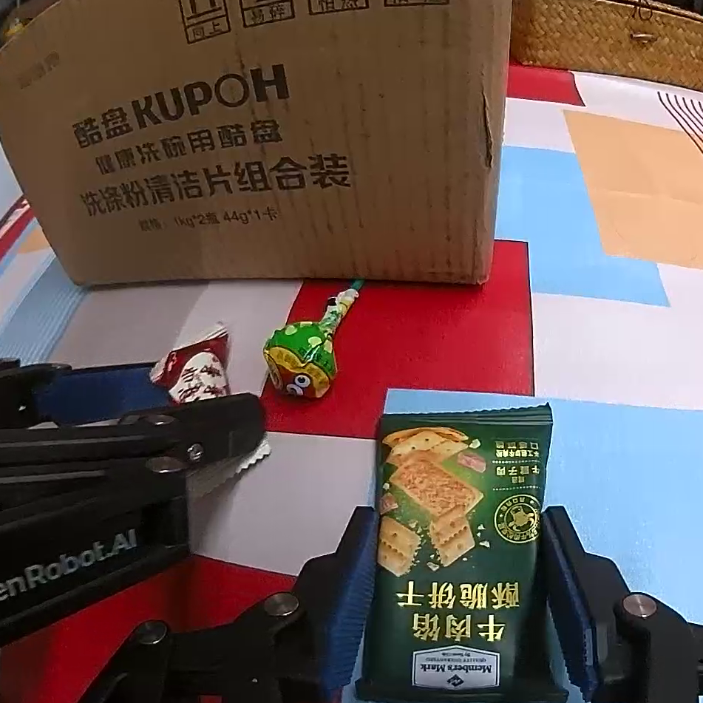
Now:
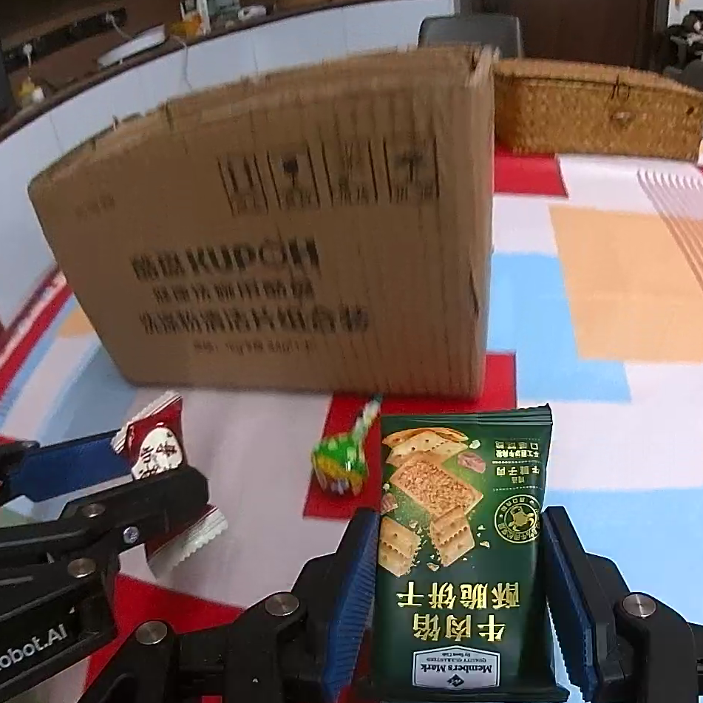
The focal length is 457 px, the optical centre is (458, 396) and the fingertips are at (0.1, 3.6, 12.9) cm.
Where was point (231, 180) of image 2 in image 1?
[189, 1]
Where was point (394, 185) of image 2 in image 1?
out of view
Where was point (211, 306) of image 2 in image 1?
[158, 170]
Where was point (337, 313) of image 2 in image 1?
[308, 164]
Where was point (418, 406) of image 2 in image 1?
[406, 295]
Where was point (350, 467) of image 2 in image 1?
[312, 358]
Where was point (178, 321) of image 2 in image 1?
[122, 195]
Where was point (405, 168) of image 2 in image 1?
out of view
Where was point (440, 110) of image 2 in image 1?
out of view
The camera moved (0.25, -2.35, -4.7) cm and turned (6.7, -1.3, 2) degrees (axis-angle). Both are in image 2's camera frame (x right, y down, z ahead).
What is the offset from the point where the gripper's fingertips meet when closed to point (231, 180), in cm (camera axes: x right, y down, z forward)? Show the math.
Match in image 1: (189, 1)
Lens distortion: too large to triangulate
Depth ≈ 13.8 cm
Right of the camera ≈ -8.3 cm
Down from the camera ≈ -7.9 cm
Offset = (right, down, depth) − fingertips = (-8.3, -7.9, 13.8) − (0.1, 3.6, 12.9) = (-8.4, -11.5, 0.9) cm
Between the fingers? no
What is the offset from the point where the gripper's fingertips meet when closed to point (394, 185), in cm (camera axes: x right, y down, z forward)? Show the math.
Match in image 1: out of view, so can't triangulate
Depth ≈ 13.9 cm
Right of the camera ≈ -2.1 cm
Down from the camera ≈ -7.0 cm
Offset = (right, down, depth) − fingertips = (-2.1, -7.0, 13.9) − (0.1, 3.6, 12.9) = (-2.2, -10.6, 1.0) cm
Between the fingers? no
